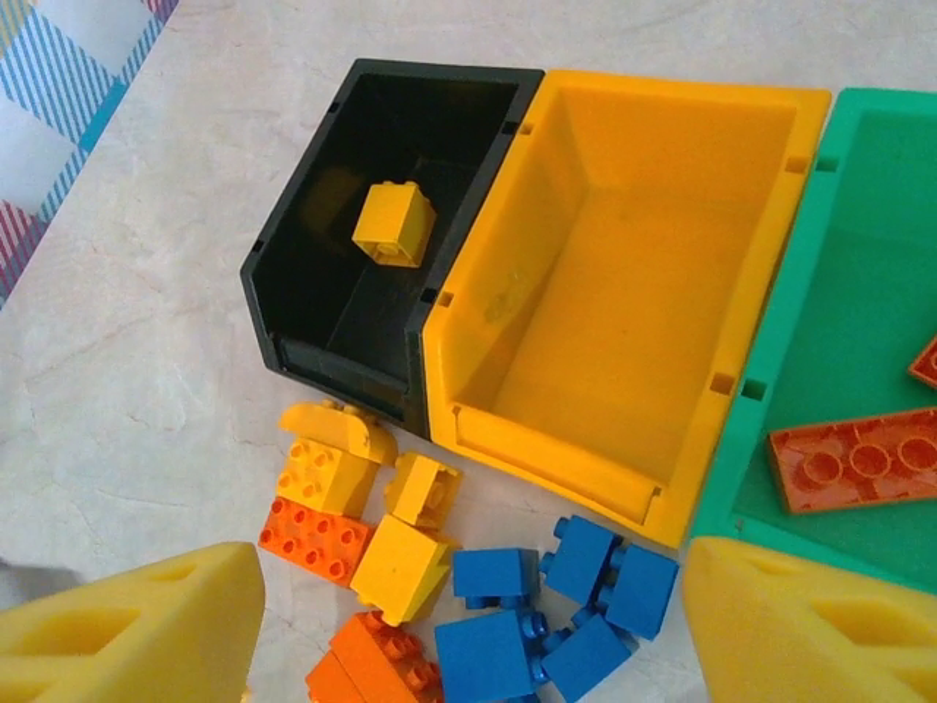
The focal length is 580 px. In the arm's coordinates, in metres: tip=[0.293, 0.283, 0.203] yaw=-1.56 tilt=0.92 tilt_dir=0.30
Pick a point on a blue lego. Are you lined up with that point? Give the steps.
Blue lego: pixel (574, 570)
Spot straight below the gripper: (610, 589)
Error right in the image ≈ -0.014 m
Error up in the image ≈ 0.007 m
Image right, in the arm's axes = (cos(yaw), sin(yaw)) = (cos(-1.56), sin(-1.56)) = (0.011, -1.000)
Image up, in the arm's axes = (-sin(yaw), cos(yaw)) = (1.000, 0.011)
Move = error right × image right + error up × image up = -0.014 × (0.011, -1.000) + 0.007 × (1.000, 0.011) = (0.007, 0.014) m
Goal = tip + move = (0.293, 0.283) + (0.007, 0.014) = (0.300, 0.297) m
Length of the move = √(0.007² + 0.014²) = 0.016 m
Lined up (within 0.02 m)? 0.016 < 0.02, so yes
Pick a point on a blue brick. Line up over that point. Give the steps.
Blue brick: pixel (636, 601)
Spot straight below the gripper: (610, 589)
Error right in the image ≈ 0.009 m
Error up in the image ≈ -0.005 m
Image right, in the arm's axes = (cos(yaw), sin(yaw)) = (cos(-1.56), sin(-1.56)) = (0.011, -1.000)
Image up, in the arm's axes = (-sin(yaw), cos(yaw)) = (1.000, 0.011)
Move = error right × image right + error up × image up = 0.009 × (0.011, -1.000) + (-0.005) × (1.000, 0.011) = (-0.005, -0.009) m
Goal = tip + move = (0.293, 0.283) + (-0.005, -0.009) = (0.288, 0.274) m
Length of the move = √((-0.005)² + (-0.009)²) = 0.010 m
Lined up before the move (within 0.02 m)? 0.010 < 0.02, so yes
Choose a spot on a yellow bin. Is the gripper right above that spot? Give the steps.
Yellow bin: pixel (590, 328)
Spot straight below the gripper: (610, 589)
Error right in the image ≈ -0.001 m
Error up in the image ≈ 0.125 m
Image right, in the arm's axes = (cos(yaw), sin(yaw)) = (cos(-1.56), sin(-1.56)) = (0.011, -1.000)
Image up, in the arm's axes = (-sin(yaw), cos(yaw)) = (1.000, 0.011)
Move = error right × image right + error up × image up = -0.001 × (0.011, -1.000) + 0.125 × (1.000, 0.011) = (0.125, 0.002) m
Goal = tip + move = (0.293, 0.283) + (0.125, 0.002) = (0.418, 0.285) m
Length of the move = √(0.125² + 0.002²) = 0.125 m
Lined up (within 0.02 m)? 0.125 ≥ 0.02, so no
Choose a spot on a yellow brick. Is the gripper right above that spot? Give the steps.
Yellow brick: pixel (396, 223)
Spot straight below the gripper: (610, 589)
Error right in the image ≈ -0.099 m
Error up in the image ≈ 0.196 m
Image right, in the arm's axes = (cos(yaw), sin(yaw)) = (cos(-1.56), sin(-1.56)) = (0.011, -1.000)
Image up, in the arm's axes = (-sin(yaw), cos(yaw)) = (1.000, 0.011)
Move = error right × image right + error up × image up = -0.099 × (0.011, -1.000) + 0.196 × (1.000, 0.011) = (0.195, 0.101) m
Goal = tip + move = (0.293, 0.283) + (0.195, 0.101) = (0.488, 0.384) m
Length of the move = √(0.195² + 0.101²) = 0.220 m
Lined up (within 0.02 m)? 0.220 ≥ 0.02, so no
